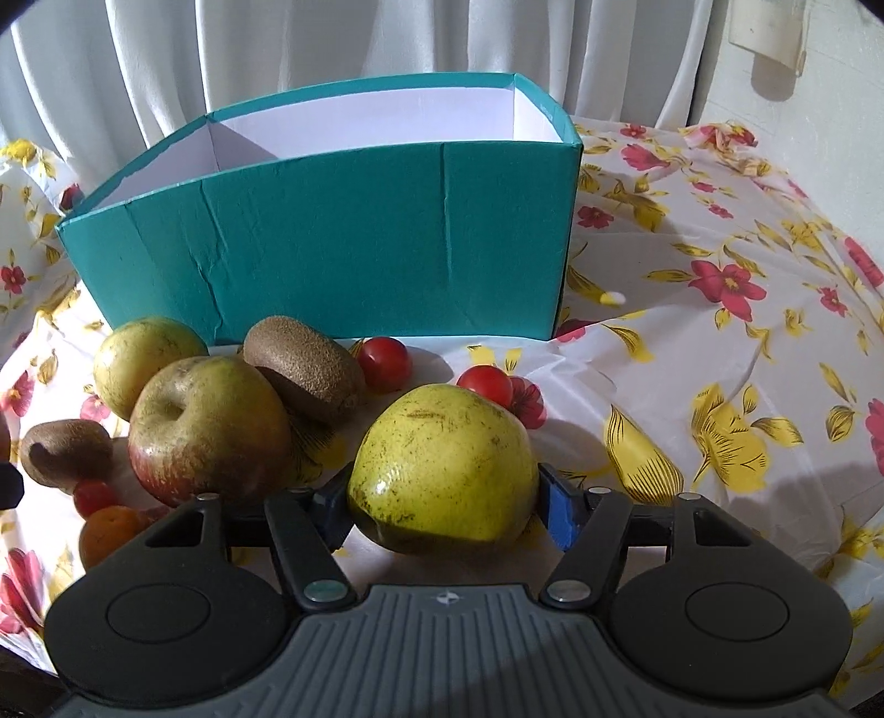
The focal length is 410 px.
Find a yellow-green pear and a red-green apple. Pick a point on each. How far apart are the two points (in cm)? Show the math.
Yellow-green pear: pixel (448, 464), depth ≈ 10.3 cm
Red-green apple: pixel (210, 426), depth ≈ 12.5 cm
Offset across the image ≈ 8.2 cm
Depth offset = 12.5 - 10.3 = 2.2 cm
Total distance = √(offset across the image² + depth offset²) = √(8.2² + 2.2²) = 8.5 cm
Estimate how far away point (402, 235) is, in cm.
16.3
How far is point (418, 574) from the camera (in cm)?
14.4
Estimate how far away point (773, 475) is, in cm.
15.6
